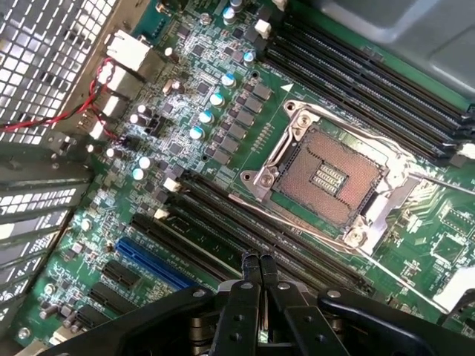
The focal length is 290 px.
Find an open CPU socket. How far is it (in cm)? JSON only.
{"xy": [326, 179], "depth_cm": 19.6}
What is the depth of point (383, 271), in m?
0.196
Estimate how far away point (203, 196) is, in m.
0.200
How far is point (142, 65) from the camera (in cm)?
17.9
